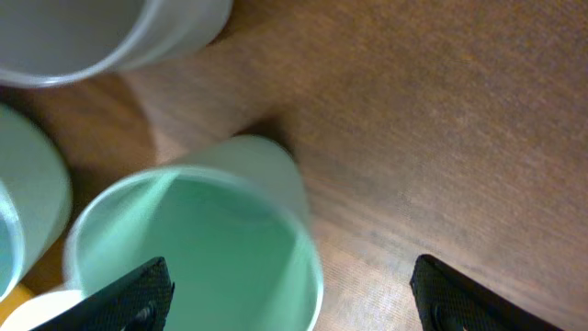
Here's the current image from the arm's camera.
range the point at 508,49 to the pale green cup located at 27,202 (centimetres):
24.0
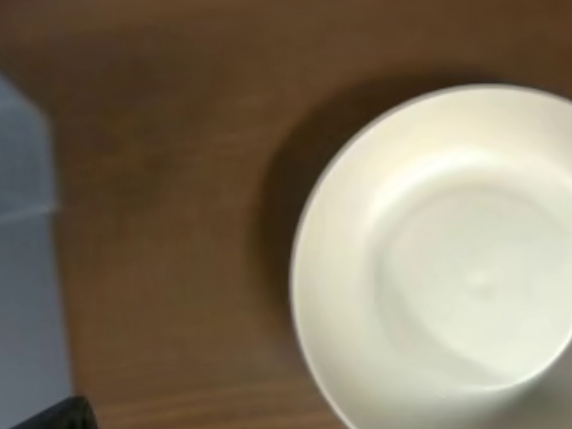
range the point at 480,428 to the cream bowl located at 494,287 (centimetres):
7.8
